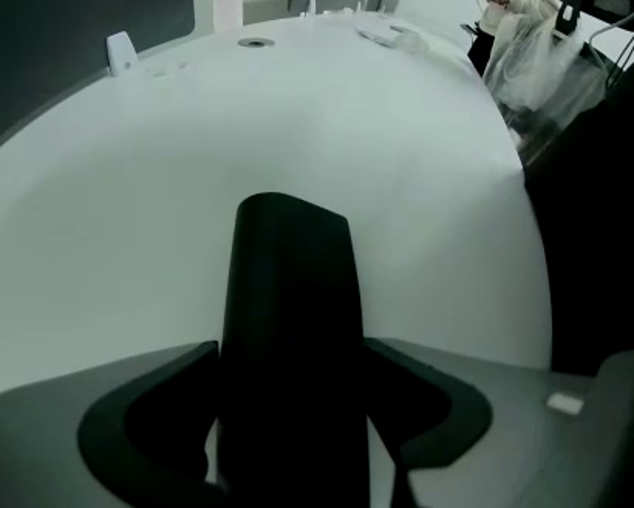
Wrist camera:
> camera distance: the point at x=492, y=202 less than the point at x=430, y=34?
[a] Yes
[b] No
[a]
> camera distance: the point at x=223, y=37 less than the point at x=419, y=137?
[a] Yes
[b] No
[b]
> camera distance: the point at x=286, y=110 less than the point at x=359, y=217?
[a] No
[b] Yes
[a]
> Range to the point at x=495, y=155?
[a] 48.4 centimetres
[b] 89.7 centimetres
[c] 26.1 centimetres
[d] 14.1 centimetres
[c]
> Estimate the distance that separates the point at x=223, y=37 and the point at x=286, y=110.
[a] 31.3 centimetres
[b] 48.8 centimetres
[a]
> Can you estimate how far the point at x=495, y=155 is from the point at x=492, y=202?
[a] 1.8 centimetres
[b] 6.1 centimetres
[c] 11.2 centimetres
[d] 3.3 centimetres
[c]
